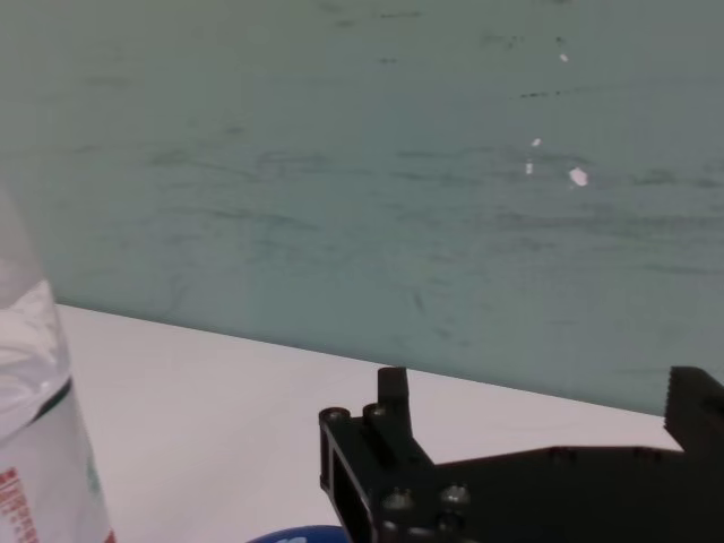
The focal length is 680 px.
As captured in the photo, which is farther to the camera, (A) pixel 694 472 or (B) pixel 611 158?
(B) pixel 611 158

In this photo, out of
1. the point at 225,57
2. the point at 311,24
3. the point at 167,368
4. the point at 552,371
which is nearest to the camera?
the point at 552,371

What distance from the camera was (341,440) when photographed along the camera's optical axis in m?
0.14

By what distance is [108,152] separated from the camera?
23.32 inches

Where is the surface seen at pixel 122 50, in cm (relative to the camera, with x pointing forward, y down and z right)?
(53.6, -17.9, -19.4)

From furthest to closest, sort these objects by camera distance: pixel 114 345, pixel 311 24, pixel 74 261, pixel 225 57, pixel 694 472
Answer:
pixel 74 261, pixel 114 345, pixel 225 57, pixel 311 24, pixel 694 472

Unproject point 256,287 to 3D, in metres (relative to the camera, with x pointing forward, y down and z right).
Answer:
(0.529, 0.005, -0.090)

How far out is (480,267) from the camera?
0.40 meters

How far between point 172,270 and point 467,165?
31.2 cm

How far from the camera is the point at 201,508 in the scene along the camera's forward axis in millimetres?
327

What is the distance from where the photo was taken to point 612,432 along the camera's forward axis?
0.34 m

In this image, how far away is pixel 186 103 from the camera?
510 mm

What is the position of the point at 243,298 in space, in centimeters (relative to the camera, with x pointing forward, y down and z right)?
(54.1, 1.3, -10.2)

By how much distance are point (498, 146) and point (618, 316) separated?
10.8cm

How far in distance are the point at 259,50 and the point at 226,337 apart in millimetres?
227

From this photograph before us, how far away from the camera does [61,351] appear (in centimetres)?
14.9

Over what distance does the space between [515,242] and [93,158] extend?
0.41m

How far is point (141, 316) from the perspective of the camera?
64.2cm

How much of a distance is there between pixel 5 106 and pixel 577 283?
1.926ft

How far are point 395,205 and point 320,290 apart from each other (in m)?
0.10

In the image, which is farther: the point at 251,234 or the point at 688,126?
the point at 251,234

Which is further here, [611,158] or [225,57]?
[225,57]

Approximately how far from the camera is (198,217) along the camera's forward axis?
0.54 meters
